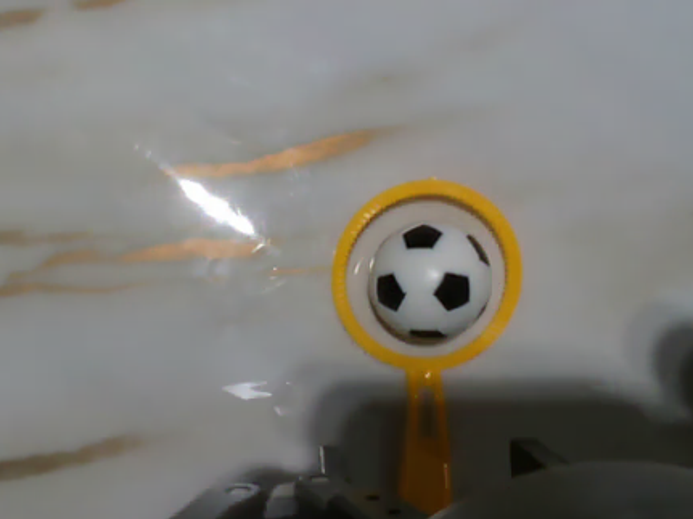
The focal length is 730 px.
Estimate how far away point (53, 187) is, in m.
0.227
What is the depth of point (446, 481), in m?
0.230
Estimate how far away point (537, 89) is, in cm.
23.2
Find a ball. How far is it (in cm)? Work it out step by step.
Location: (430, 283)
Endpoints: (370, 283), (491, 283)
Span in the image = 491 - 370 = 121 px
Real span ≈ 3.3 cm
Depth = focal length × real span / span in the image = 730 × 3.3 / 121 = 19.9 cm
